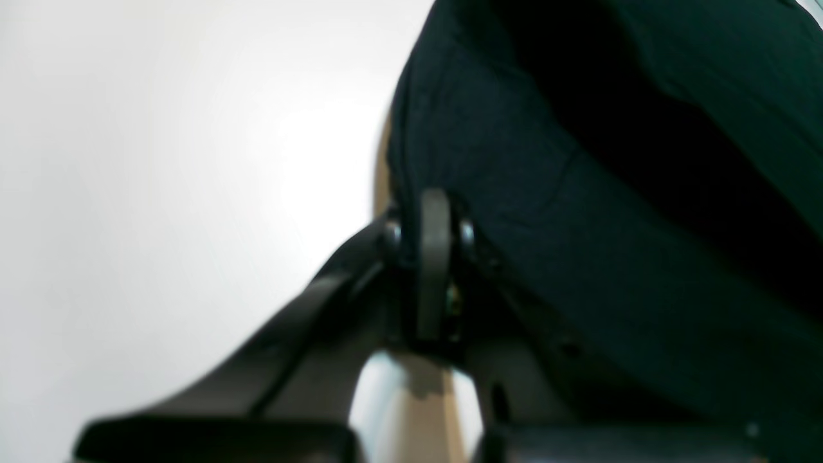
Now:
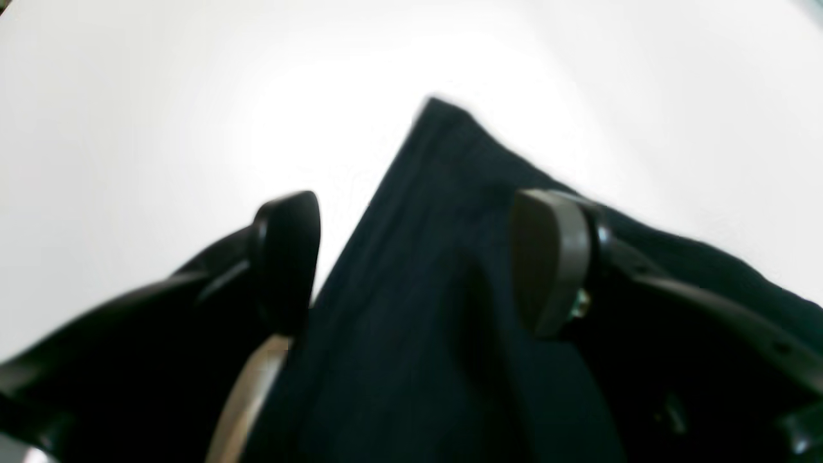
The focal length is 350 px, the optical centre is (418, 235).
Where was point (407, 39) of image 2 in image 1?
out of view
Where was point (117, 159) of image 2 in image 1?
out of view
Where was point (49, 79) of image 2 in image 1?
out of view
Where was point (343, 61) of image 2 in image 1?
out of view
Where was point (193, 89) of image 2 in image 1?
out of view
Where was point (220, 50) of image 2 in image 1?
out of view
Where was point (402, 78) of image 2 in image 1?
out of view
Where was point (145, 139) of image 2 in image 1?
out of view
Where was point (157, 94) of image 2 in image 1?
out of view
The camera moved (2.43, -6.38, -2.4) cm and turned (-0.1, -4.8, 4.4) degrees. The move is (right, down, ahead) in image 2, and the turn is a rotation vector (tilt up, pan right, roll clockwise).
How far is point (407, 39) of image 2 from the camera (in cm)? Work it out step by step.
Match in image 1: out of view, so can't triangulate
Depth by eye ≈ 18.3 cm
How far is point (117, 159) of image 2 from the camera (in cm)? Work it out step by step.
Match in image 1: out of view, so can't triangulate
Depth by eye ≈ 14.2 cm
